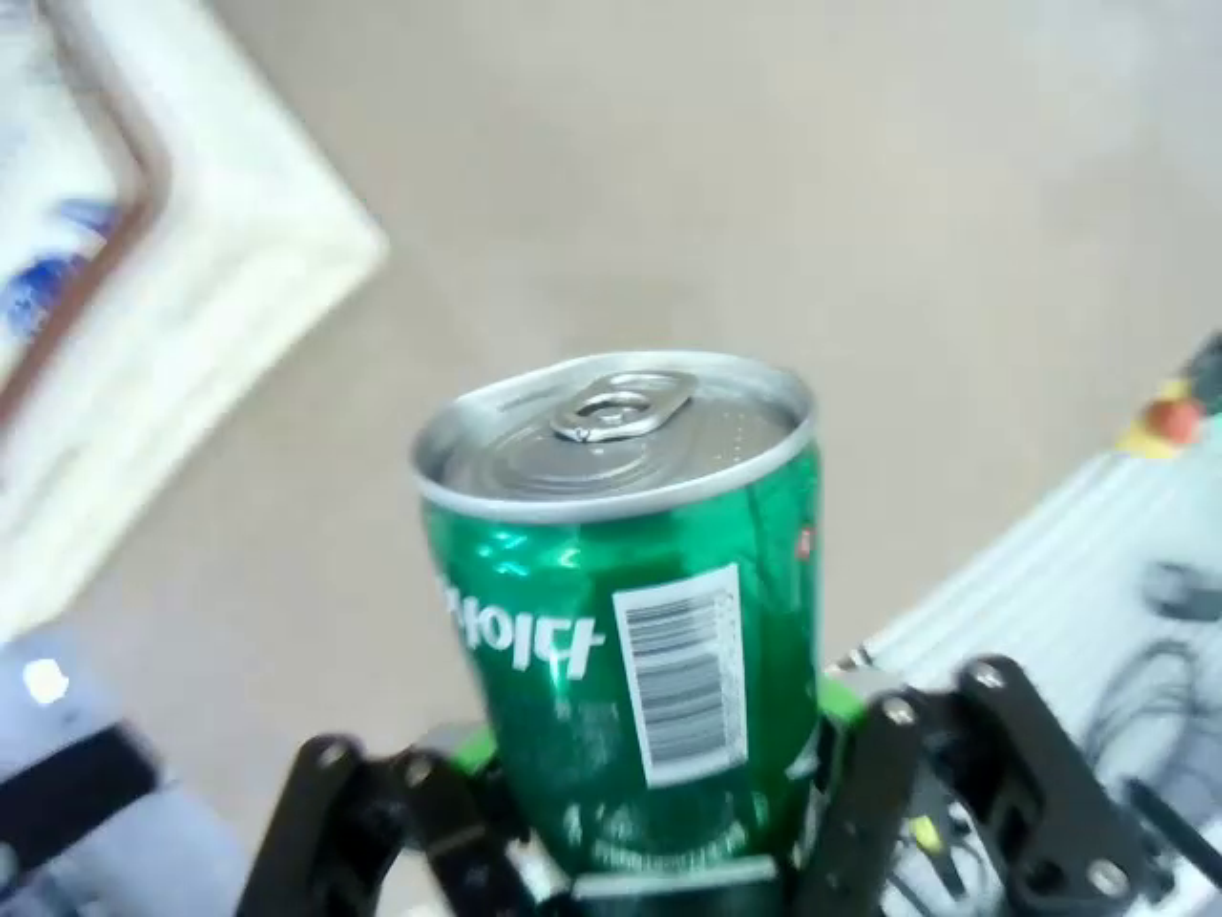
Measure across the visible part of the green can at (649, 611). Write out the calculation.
Actual size ≈ 5.4 cm
Opposite edges: (453, 618), (815, 606)
Size in the image = √((815 − 453)² + (618 − 606)²) = 362 px
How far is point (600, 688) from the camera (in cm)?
9.0
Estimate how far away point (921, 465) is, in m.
0.38
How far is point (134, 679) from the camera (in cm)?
39.6
